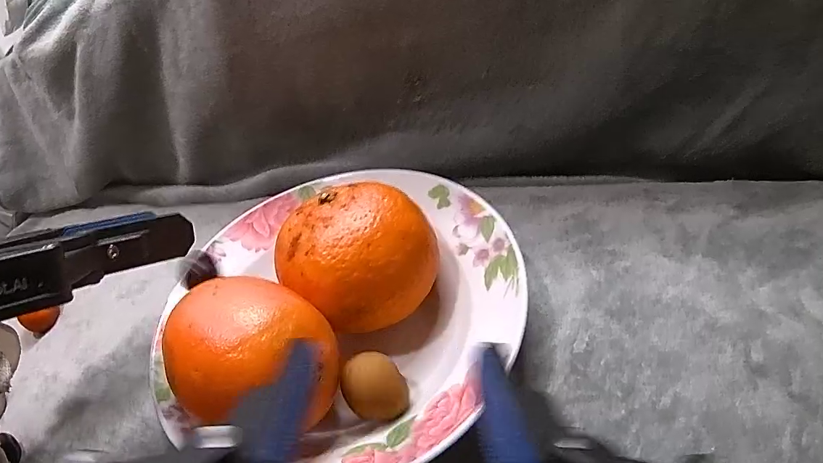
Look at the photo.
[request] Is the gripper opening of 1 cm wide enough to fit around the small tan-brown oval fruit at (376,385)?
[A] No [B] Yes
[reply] [A] No
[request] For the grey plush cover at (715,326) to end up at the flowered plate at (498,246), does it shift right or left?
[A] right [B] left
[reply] [B] left
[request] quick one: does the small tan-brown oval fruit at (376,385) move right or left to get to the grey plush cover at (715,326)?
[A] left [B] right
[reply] [B] right
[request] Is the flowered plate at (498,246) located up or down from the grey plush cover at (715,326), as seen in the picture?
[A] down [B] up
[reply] [B] up
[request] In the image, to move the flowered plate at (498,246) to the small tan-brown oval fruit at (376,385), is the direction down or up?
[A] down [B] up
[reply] [A] down
